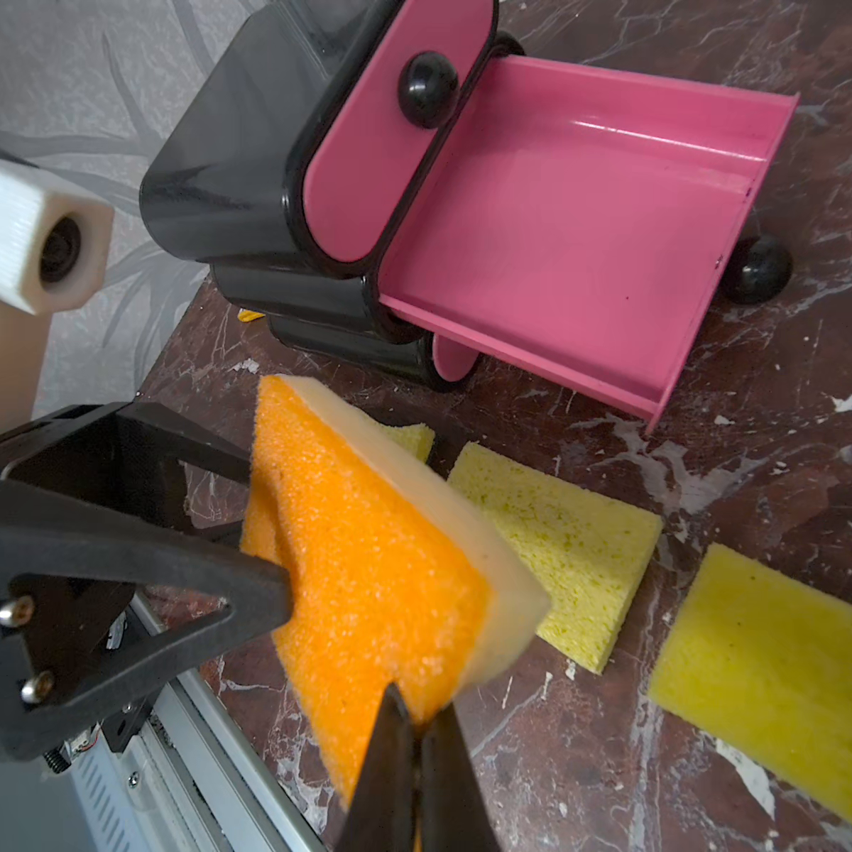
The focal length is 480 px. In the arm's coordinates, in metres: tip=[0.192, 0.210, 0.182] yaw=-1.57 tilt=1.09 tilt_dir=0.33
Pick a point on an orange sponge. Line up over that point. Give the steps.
Orange sponge: pixel (372, 574)
Going straight down, the gripper lands at: (616, 721)
Gap right in the picture ≈ -0.003 m
Gap up in the picture ≈ 0.021 m
Picture right, in the arm's axes = (cos(yaw), sin(yaw)) = (cos(-1.57), sin(-1.57)) = (0.001, -1.000)
Picture up, in the arm's axes = (-sin(yaw), cos(yaw)) = (1.000, 0.001)
Move = gap right · picture right + gap up · picture up = -0.003 · (0.001, -1.000) + 0.021 · (1.000, 0.001) = (0.021, 0.003) m
Goal = tip + move = (0.192, 0.210) + (0.021, 0.003) = (0.213, 0.213) m
Distance to move = √(0.021² + 0.003²) = 0.021 m
Already lined up (within 0.02 m)? 0.021 ≥ 0.02, so no
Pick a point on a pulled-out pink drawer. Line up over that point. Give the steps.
Pulled-out pink drawer: pixel (556, 221)
Going straight down, the gripper lands at: (616, 721)
Gap right in the picture ≈ 0.028 m (measured in the arm's xy plane; from this camera angle, the point appears left of the landing spot)
Gap up in the picture ≈ 0.245 m
Picture right, in the arm's axes = (cos(yaw), sin(yaw)) = (cos(-1.57), sin(-1.57)) = (0.001, -1.000)
Picture up, in the arm's axes = (-sin(yaw), cos(yaw)) = (1.000, 0.001)
Move = gap right · picture right + gap up · picture up = 0.028 · (0.001, -1.000) + 0.245 · (1.000, 0.001) = (0.245, -0.028) m
Goal = tip + move = (0.192, 0.210) + (0.245, -0.028) = (0.437, 0.182) m
Distance to move = √(0.245² + (-0.028)²) = 0.247 m
Already lined up (within 0.02 m)? 0.247 ≥ 0.02, so no
